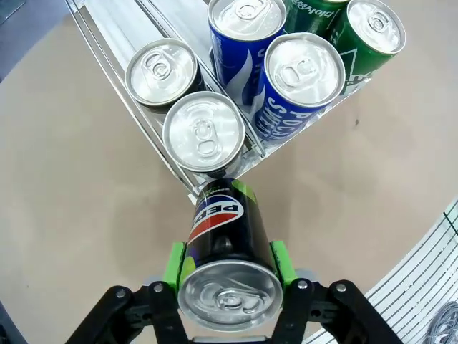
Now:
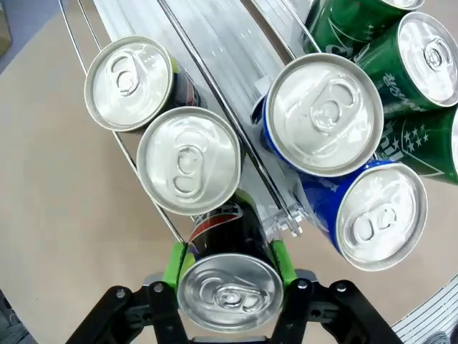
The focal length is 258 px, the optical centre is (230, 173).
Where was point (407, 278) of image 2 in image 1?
[393, 214]
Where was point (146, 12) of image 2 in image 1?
[131, 16]
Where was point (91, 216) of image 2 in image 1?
[85, 184]
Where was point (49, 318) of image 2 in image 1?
[42, 309]
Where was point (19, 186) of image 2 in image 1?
[20, 171]
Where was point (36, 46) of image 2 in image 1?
[39, 53]
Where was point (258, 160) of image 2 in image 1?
hidden
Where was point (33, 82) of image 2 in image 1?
[37, 80]
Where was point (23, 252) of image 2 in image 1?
[19, 238]
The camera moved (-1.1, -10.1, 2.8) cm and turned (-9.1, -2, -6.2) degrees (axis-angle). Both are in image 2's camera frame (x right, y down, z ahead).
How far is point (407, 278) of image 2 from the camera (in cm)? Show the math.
Match in image 1: (393, 214)
Lens distortion: too large to triangulate
Estimated depth: about 24.9 cm
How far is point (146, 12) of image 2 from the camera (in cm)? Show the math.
Match in image 1: (131, 16)
Lens distortion: too large to triangulate
Estimated depth: about 22.7 cm
